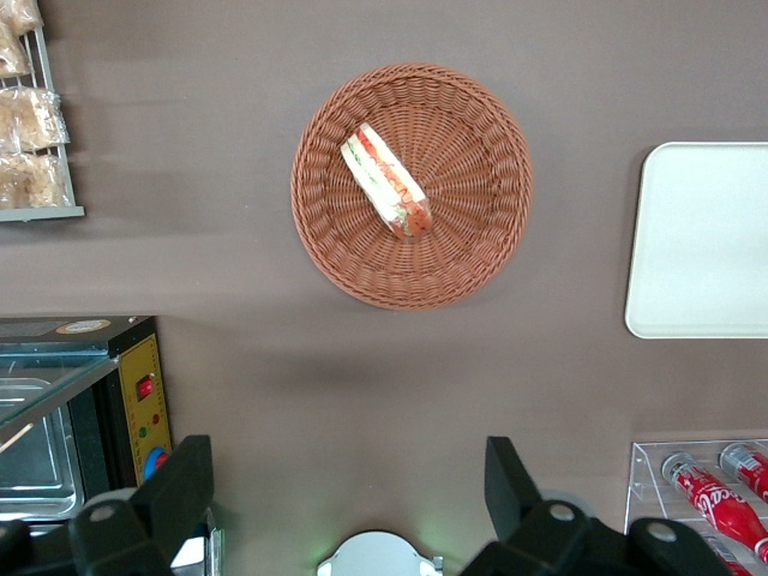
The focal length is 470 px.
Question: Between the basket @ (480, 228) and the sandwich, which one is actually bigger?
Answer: the basket

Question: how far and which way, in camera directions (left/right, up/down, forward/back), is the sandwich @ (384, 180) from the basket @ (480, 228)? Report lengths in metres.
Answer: left 0.126 m / up 0.039 m / back 0.098 m

